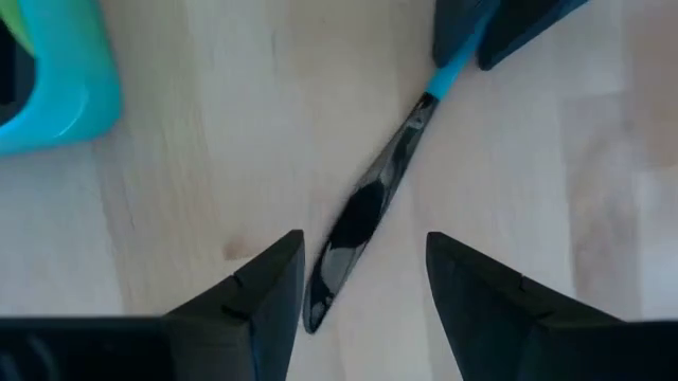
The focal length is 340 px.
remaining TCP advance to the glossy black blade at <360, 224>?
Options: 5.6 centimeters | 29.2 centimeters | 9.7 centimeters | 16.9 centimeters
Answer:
5.6 centimeters
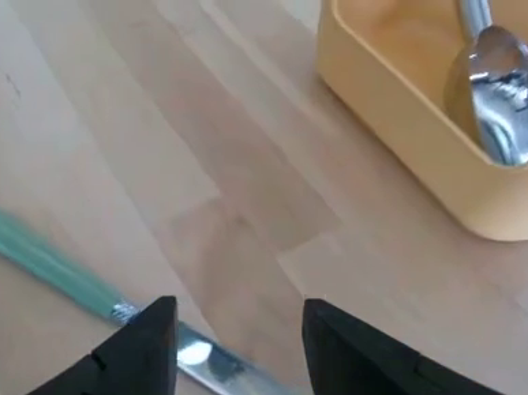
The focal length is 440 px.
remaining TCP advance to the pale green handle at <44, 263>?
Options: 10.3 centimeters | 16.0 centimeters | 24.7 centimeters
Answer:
10.3 centimeters
